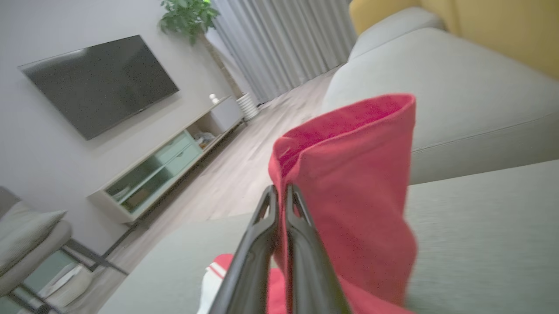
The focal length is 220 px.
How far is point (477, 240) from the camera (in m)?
0.195
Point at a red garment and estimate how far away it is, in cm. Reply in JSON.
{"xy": [349, 183], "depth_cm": 13.4}
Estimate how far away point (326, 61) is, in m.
3.208
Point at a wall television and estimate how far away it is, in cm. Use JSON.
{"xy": [100, 82], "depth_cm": 194.6}
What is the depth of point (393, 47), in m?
0.957
